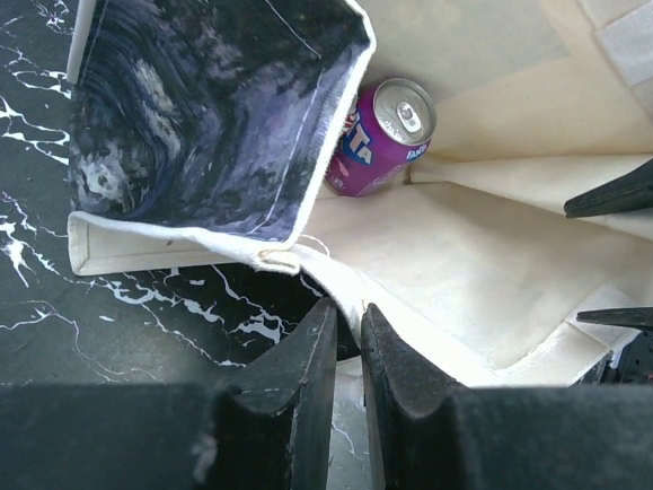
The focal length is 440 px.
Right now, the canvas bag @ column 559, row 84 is 8.5 inches from the gripper tips.
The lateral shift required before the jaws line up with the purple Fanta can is 1.1 inches to the right.
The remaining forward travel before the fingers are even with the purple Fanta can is 8.1 inches.
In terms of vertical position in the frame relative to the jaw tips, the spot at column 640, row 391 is further down.
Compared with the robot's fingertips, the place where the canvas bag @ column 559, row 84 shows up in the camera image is higher.
